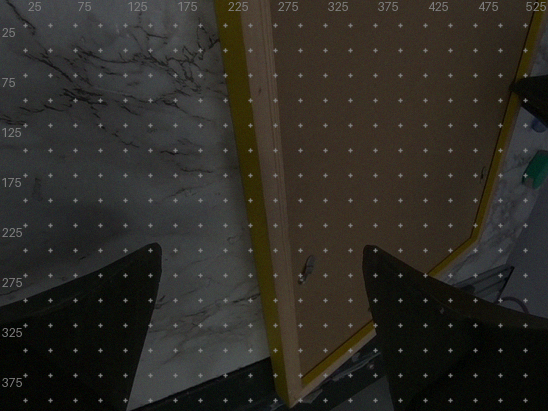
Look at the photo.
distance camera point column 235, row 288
22.1 centimeters
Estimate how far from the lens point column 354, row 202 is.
25.0 centimeters
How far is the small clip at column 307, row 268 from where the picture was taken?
24.1 centimeters
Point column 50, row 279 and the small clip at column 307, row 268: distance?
15.5 centimeters
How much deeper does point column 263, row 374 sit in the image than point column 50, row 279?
13.7 centimeters
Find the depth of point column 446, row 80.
26.8 centimeters
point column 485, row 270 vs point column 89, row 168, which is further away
point column 485, row 270
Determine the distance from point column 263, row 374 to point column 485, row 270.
52.1 centimeters
